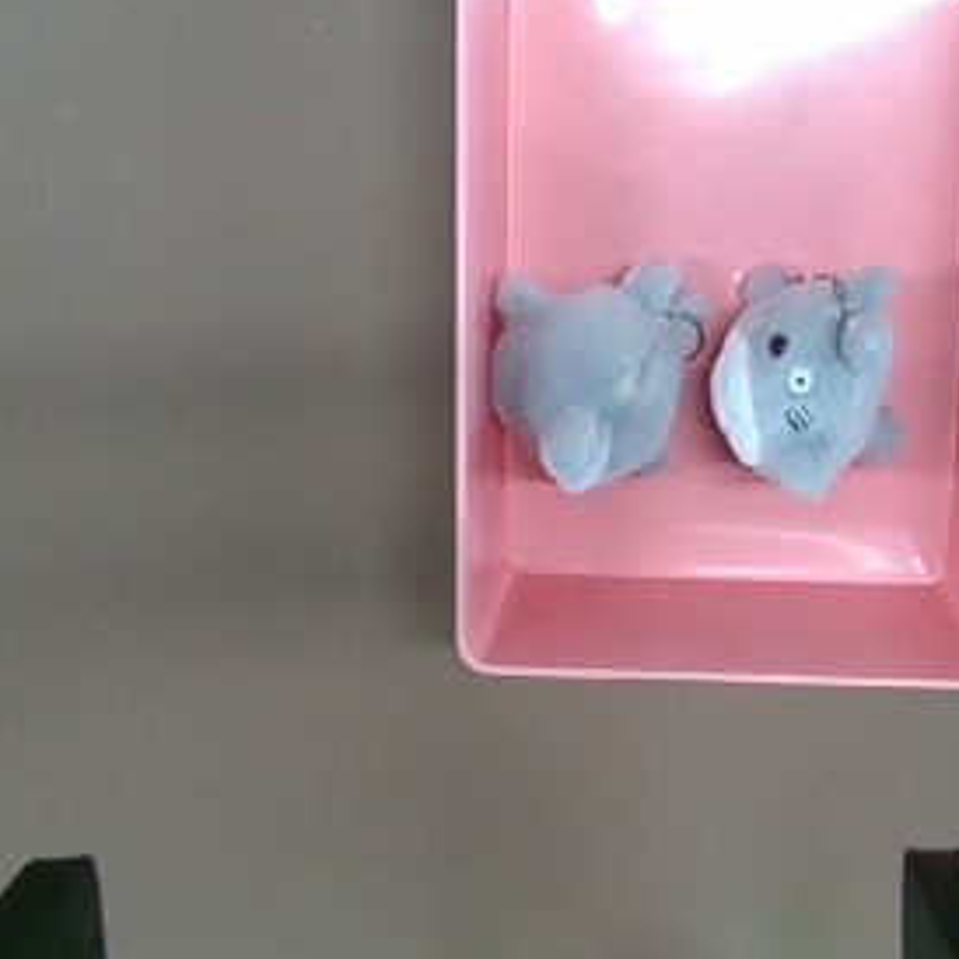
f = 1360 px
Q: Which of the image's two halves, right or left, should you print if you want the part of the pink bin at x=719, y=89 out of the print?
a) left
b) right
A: a) left
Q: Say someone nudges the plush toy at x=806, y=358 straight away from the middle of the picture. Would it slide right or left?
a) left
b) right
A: b) right
